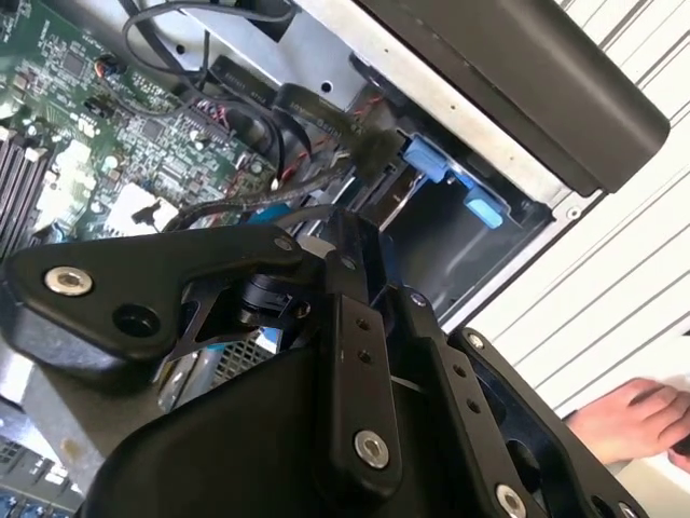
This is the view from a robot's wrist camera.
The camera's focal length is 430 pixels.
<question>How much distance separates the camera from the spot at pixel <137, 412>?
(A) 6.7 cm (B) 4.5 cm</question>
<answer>A</answer>
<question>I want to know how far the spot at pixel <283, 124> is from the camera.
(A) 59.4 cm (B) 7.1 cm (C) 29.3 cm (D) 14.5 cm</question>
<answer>C</answer>
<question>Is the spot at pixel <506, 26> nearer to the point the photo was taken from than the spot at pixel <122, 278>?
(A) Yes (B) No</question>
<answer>B</answer>
